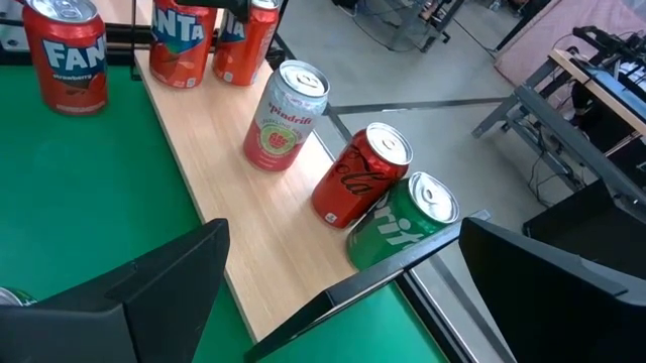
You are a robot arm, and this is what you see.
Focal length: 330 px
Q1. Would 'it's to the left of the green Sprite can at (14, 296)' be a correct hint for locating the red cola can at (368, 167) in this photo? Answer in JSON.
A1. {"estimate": "no"}

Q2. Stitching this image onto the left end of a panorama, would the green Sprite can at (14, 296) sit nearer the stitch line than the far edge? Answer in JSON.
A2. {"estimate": "no"}

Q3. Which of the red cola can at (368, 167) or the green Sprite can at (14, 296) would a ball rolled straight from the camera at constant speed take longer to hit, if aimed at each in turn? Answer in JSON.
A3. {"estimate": "the red cola can"}

